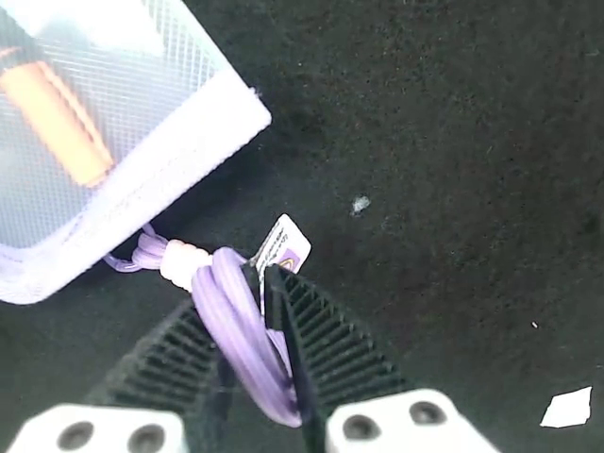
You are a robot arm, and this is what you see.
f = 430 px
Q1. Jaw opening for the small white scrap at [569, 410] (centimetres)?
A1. About 2.4 cm, judging by the image.

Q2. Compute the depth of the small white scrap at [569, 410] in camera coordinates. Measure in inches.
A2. 8.6 in from the camera.

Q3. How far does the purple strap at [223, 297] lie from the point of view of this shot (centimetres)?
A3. Around 10.6 cm.

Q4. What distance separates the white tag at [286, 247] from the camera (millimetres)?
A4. I'd estimate 174 mm.

